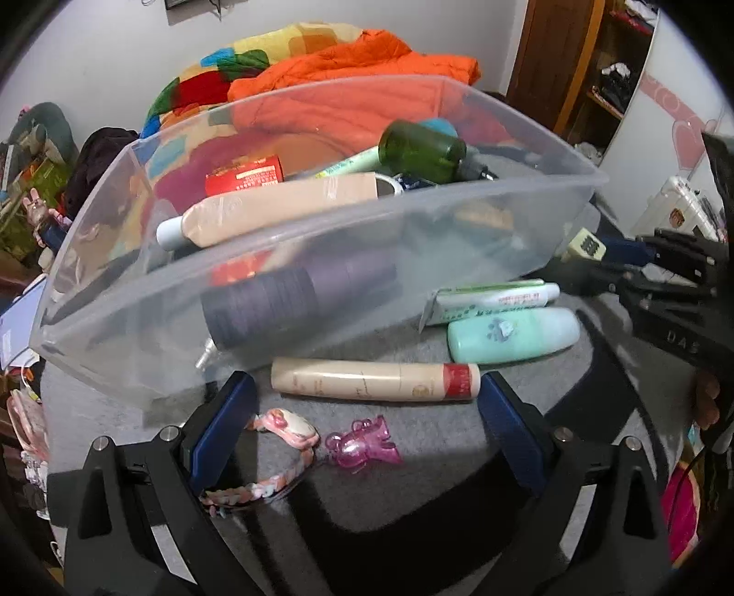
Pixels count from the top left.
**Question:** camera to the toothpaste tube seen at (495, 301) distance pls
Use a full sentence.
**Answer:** The distance between the camera and the toothpaste tube seen at (495, 301) comes out to 12.0 centimeters.

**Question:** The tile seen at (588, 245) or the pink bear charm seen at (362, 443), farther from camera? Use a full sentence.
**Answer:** Comparing the tile seen at (588, 245) with the pink bear charm seen at (362, 443), the object at greater depth is the tile.

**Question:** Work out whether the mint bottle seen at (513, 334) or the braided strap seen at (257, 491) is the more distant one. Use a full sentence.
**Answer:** Of the mint bottle seen at (513, 334) and the braided strap seen at (257, 491), the more remote from the camera is the mint bottle.

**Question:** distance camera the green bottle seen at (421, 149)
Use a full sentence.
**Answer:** From the viewpoint of this photo, the green bottle seen at (421, 149) is 16.8 centimeters away.

